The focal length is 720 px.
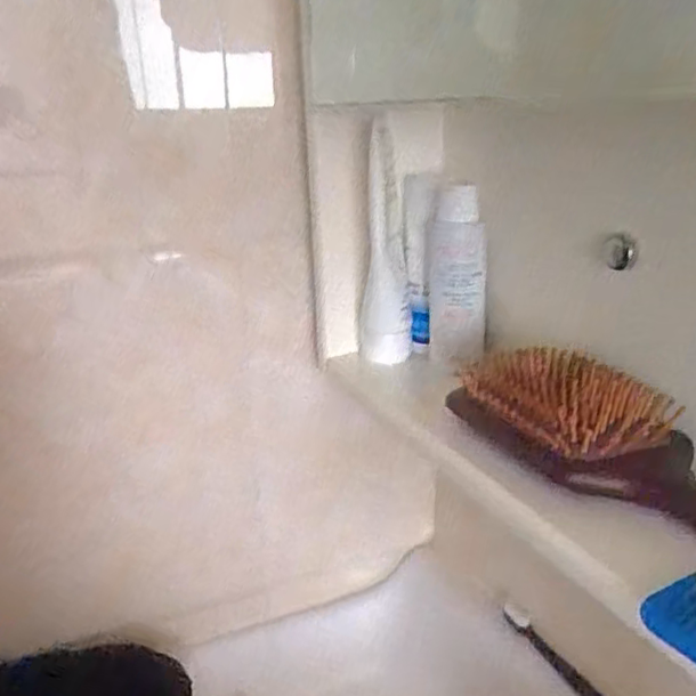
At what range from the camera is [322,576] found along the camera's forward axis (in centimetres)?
61.4

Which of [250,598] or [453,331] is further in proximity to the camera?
[250,598]

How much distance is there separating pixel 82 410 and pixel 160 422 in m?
0.06

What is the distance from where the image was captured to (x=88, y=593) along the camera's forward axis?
20.77 inches

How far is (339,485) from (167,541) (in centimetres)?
14.3

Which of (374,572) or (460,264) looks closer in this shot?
(460,264)

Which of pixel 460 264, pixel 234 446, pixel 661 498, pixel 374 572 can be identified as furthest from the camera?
pixel 374 572

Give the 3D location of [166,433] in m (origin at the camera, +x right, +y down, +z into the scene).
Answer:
(-0.133, 0.062, 0.526)

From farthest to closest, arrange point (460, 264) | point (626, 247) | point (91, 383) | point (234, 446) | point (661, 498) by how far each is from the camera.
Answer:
point (234, 446) > point (91, 383) > point (460, 264) > point (626, 247) > point (661, 498)

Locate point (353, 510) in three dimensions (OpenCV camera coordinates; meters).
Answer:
(0.004, 0.138, 0.612)

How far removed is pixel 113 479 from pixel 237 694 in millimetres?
193

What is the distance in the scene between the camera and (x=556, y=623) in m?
0.57

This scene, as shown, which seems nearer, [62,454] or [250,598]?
[62,454]

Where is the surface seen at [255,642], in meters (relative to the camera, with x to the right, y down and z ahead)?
(-0.076, 0.240, 0.587)

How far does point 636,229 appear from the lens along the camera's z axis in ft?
1.13

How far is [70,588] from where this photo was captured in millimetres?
521

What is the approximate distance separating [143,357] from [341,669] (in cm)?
29.6

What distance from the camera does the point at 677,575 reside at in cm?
26.8

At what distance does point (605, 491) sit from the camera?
31.6 centimetres

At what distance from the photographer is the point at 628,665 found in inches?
21.02

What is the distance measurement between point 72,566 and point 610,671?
1.326ft

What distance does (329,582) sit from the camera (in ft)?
2.03

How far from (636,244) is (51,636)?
0.46 m
